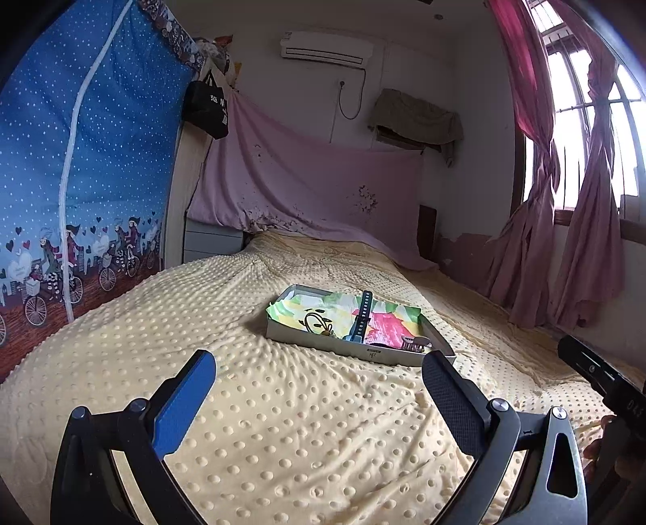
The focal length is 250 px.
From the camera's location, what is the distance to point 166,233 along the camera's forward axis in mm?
1253

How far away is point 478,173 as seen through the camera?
1.383 meters

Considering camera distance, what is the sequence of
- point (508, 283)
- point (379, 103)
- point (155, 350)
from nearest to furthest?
point (155, 350) < point (508, 283) < point (379, 103)

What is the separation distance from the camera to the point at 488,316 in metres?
0.942

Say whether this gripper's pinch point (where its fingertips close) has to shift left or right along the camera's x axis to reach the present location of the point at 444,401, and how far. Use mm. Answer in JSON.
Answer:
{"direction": "right", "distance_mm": 50}

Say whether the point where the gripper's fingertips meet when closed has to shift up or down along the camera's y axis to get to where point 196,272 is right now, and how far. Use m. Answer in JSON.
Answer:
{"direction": "up", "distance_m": 0.056}

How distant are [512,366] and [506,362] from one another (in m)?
0.023

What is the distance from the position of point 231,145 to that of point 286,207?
656 mm

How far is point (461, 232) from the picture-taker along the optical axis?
1600 millimetres

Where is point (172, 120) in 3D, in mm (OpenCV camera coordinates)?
(-735, -804, 892)

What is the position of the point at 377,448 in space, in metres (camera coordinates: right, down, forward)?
(0.062, 0.177, 0.215)

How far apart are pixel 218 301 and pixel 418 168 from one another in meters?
1.975

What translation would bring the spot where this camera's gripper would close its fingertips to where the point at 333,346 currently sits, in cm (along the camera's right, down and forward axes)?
(2.3, 6.9, 25.7)

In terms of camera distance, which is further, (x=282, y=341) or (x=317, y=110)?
(x=317, y=110)

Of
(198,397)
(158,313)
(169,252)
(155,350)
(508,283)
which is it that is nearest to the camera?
(198,397)

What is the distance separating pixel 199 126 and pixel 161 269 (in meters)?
0.871

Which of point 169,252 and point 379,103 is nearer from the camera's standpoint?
point 169,252

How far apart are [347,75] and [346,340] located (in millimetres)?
2261

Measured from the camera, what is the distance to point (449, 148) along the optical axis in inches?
66.17

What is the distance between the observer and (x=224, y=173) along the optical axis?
1.492 metres

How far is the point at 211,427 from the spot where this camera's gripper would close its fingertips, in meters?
0.172

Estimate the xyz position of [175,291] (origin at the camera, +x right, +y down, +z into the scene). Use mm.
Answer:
(-292, 22, 443)

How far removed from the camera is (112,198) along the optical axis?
2.132 feet

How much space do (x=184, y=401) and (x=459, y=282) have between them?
5.923ft

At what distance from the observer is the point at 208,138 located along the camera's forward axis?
1424 millimetres

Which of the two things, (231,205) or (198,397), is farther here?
(231,205)

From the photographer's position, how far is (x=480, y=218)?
1.374 m
